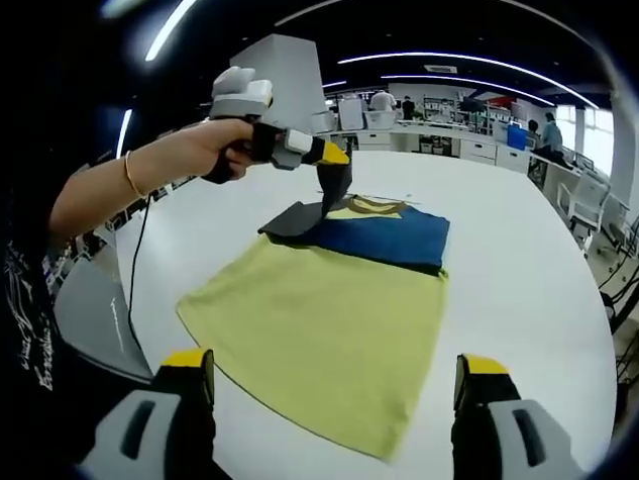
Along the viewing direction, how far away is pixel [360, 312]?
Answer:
approximately 0.235 m
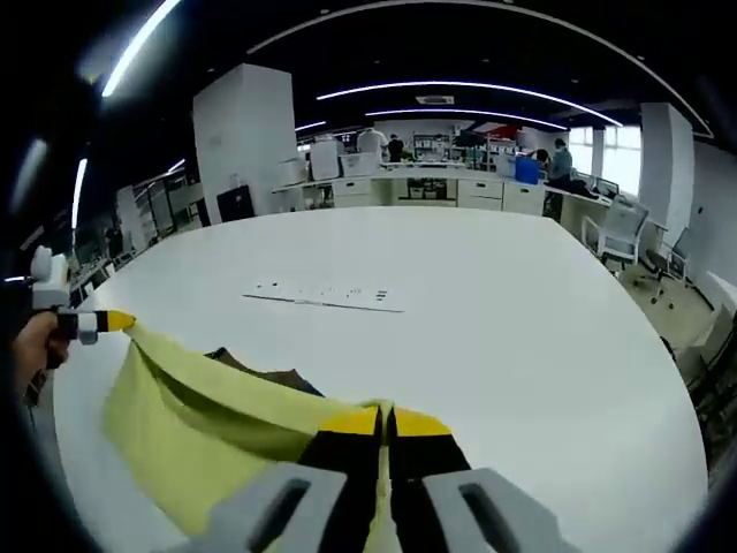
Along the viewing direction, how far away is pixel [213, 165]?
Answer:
approximately 1.970 m
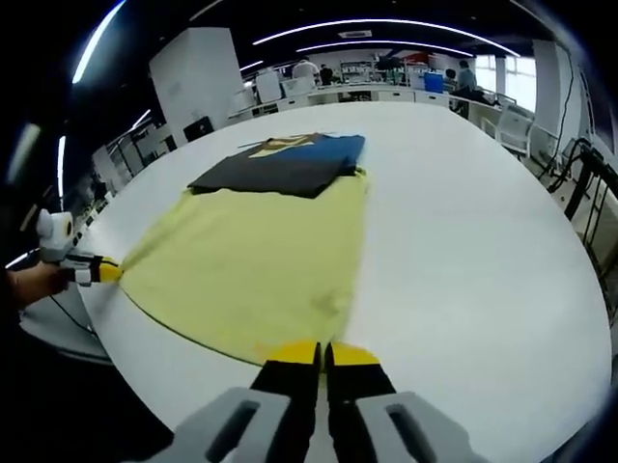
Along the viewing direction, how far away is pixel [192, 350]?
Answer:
approximately 0.124 m
